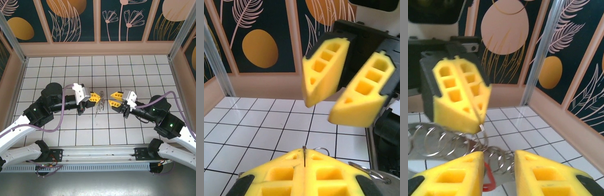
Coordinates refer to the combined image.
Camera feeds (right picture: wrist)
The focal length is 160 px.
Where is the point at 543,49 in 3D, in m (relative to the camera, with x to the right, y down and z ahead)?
(0.206, -0.264, 0.903)

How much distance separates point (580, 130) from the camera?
75.1 cm

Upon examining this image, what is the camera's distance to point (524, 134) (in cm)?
73.4

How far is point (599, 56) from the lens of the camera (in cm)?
67.3

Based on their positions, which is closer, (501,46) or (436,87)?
(436,87)

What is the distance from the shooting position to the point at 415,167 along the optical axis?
17.94 inches

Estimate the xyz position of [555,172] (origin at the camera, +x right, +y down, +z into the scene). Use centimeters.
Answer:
(2.1, 3.2, 6.9)

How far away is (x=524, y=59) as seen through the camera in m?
0.904

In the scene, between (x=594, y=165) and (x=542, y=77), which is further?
(x=542, y=77)

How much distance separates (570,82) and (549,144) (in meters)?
0.313

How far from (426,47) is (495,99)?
79.9 cm

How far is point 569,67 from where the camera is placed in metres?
0.792

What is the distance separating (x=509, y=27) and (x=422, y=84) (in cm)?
72.4

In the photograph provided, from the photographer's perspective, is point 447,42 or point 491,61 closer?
point 447,42

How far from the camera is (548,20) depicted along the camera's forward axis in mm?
838

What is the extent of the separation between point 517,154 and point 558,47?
0.851 m

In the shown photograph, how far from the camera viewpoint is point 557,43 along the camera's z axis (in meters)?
0.846
